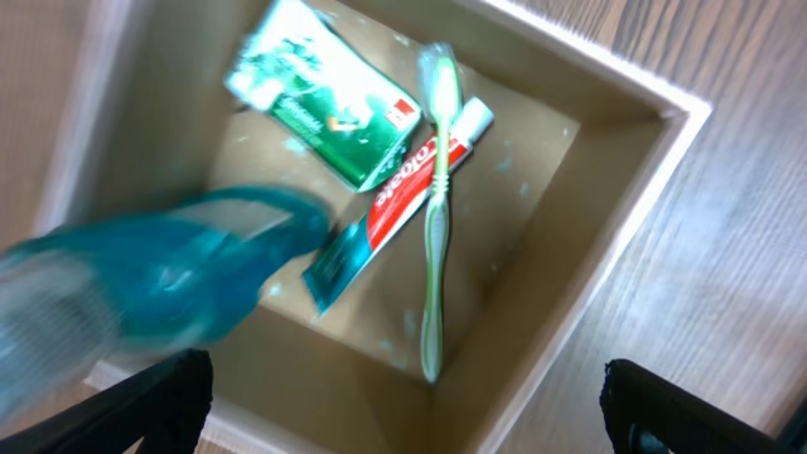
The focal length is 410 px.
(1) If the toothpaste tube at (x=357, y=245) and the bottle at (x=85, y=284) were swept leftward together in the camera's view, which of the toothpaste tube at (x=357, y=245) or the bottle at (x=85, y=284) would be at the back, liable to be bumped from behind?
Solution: the toothpaste tube
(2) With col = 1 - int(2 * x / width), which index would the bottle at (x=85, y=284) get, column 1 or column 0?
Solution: column 1
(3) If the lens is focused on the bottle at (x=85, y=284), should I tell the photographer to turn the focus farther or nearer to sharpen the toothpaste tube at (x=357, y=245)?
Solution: farther
